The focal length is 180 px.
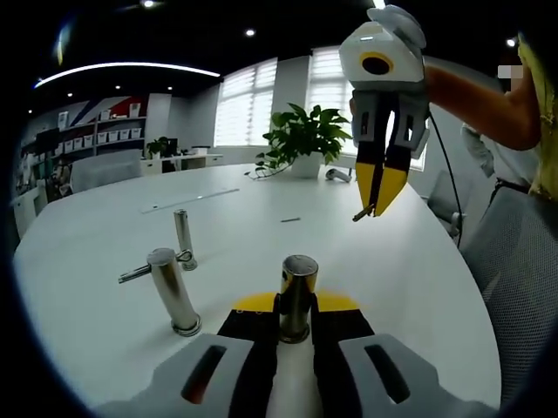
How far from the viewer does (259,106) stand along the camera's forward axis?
302.7 centimetres

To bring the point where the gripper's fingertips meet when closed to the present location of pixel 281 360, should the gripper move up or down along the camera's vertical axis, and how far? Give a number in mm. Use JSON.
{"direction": "down", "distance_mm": 38}

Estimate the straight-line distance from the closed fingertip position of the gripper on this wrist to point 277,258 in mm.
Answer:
99

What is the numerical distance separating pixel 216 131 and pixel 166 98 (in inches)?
89.13

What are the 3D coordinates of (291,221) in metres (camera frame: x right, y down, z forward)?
(-0.001, 0.016, 0.326)

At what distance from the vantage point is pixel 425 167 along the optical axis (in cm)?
177.5

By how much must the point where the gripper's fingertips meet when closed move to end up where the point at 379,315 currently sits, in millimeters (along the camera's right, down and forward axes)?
(73, 32, 15)

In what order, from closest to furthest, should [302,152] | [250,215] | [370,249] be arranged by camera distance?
1. [370,249]
2. [250,215]
3. [302,152]

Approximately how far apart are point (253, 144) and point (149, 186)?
299.9cm

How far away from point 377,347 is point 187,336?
123 mm

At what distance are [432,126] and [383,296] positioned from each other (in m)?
2.454

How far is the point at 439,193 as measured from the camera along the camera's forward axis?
138.4 centimetres

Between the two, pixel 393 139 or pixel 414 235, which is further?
pixel 414 235

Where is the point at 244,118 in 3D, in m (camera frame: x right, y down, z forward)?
(-0.958, -1.886, 3.279)

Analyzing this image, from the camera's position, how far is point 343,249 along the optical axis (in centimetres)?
24.3

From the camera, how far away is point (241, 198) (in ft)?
1.428

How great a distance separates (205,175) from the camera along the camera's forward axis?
76.2 cm

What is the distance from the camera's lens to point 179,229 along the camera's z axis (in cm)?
15.4

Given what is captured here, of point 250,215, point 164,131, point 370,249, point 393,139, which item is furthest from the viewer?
point 164,131

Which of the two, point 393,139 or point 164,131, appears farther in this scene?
point 164,131

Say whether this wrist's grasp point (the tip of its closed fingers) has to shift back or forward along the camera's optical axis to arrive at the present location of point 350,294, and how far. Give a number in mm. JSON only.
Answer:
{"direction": "forward", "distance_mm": 43}

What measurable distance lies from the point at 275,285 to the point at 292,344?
6.7 centimetres

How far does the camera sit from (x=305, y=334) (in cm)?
11.3

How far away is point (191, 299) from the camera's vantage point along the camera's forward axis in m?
0.131

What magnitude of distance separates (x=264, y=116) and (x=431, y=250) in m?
3.394

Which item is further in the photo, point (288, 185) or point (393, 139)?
point (288, 185)

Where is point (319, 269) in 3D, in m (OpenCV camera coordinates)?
(0.030, 0.064, 0.197)
